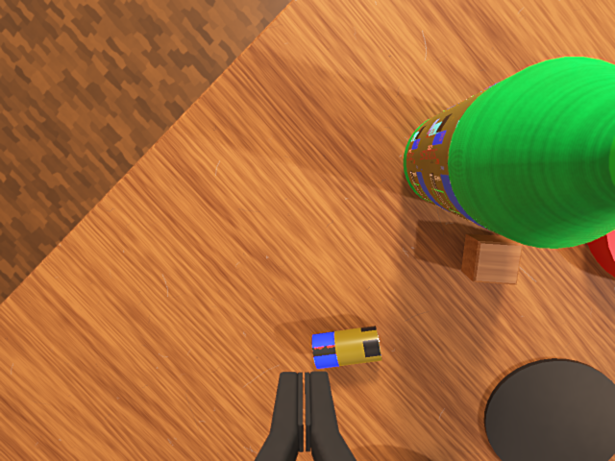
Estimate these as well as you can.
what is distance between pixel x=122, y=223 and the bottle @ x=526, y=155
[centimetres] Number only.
28.8
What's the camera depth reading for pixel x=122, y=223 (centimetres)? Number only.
30.1
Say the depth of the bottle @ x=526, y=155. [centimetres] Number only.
11.2
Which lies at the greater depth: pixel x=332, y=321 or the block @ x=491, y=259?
pixel x=332, y=321
